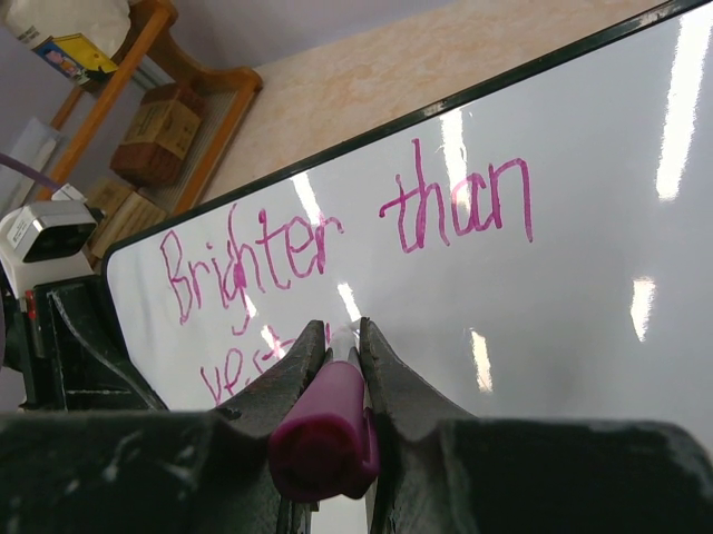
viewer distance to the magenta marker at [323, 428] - 6.7cm
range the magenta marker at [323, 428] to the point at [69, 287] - 31.5cm
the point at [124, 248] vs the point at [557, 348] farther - the point at [124, 248]
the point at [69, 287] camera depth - 30.9cm
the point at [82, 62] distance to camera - 54.0cm
